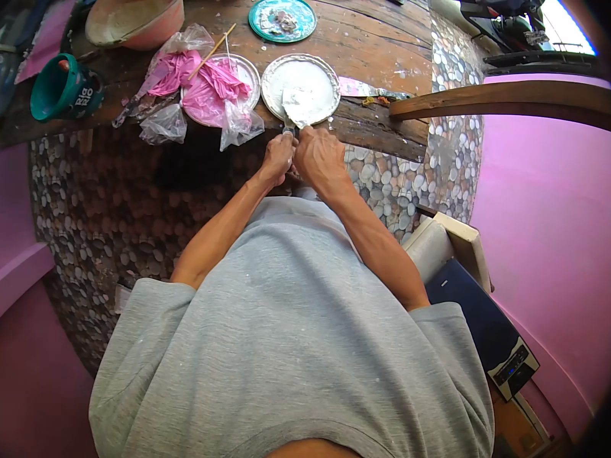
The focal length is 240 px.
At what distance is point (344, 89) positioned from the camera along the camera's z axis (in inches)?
19.19

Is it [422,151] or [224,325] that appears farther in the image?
[422,151]

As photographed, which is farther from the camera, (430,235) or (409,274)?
(430,235)

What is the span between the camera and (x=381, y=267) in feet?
1.028

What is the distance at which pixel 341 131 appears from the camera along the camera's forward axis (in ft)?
1.712

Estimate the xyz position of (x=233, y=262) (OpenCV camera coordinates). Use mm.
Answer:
(-100, 46, 313)

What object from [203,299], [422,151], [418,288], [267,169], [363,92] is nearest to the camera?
[203,299]

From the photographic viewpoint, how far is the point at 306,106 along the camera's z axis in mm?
477

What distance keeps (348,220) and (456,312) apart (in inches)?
7.58

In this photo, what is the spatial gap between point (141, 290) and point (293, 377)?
0.209 metres

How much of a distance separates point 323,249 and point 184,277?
20.4 cm

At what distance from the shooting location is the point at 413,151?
57.2cm

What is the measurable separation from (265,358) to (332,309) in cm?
8.6

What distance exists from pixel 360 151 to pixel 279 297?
3.942 feet

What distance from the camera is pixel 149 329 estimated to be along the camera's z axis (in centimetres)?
17.5

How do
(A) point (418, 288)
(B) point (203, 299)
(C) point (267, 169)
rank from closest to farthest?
(B) point (203, 299) → (A) point (418, 288) → (C) point (267, 169)

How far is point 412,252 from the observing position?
1.117 m

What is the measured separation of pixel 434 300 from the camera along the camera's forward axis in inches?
39.29

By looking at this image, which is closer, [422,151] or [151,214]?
[422,151]

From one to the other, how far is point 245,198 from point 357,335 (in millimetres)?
268

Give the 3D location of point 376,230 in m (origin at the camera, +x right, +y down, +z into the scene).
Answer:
(0.096, 0.001, 0.311)

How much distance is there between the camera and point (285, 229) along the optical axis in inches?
12.34

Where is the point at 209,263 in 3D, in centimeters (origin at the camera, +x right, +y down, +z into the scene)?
(-13.9, 5.0, 32.2)
